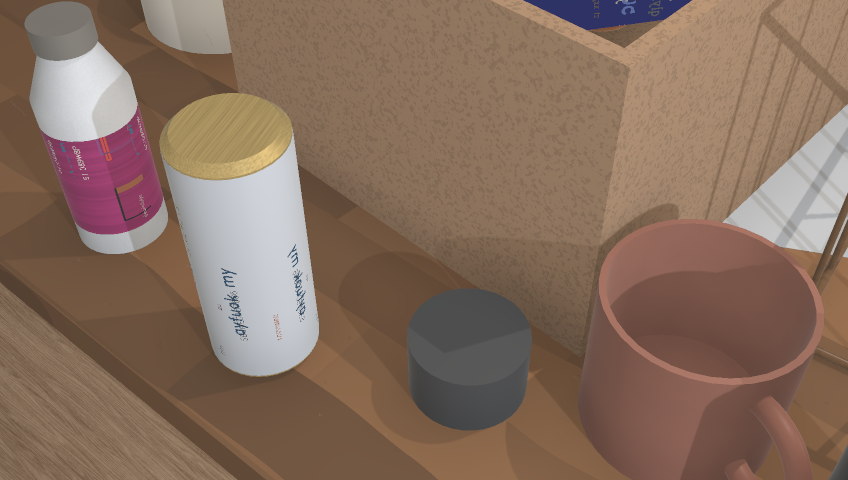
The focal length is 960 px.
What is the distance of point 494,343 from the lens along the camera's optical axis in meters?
0.43

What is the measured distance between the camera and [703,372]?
0.45 m

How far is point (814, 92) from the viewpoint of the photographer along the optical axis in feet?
1.76

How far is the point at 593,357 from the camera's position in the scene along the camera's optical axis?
40.6 cm

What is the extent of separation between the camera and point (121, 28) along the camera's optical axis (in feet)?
2.21

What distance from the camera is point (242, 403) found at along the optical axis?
0.45m

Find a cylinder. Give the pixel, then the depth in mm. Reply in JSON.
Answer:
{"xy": [468, 358], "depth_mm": 423}

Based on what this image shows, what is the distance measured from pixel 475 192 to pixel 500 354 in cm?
8.0

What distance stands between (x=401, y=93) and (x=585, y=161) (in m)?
0.11

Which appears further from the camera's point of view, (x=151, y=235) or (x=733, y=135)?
(x=151, y=235)

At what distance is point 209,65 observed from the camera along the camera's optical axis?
0.64 metres

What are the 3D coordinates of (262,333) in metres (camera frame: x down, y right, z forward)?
(0.042, -0.073, 0.433)

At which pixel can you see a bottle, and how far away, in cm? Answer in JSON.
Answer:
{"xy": [93, 132], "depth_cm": 46.1}

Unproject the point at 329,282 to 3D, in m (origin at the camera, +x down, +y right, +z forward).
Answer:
(0.022, -0.050, 0.503)

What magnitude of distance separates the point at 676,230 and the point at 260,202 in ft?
0.59

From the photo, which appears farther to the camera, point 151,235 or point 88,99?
point 151,235

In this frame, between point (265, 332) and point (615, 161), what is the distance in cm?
17.3

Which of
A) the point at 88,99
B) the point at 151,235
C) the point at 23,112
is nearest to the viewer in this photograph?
the point at 88,99

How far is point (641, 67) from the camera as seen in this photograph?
353 mm
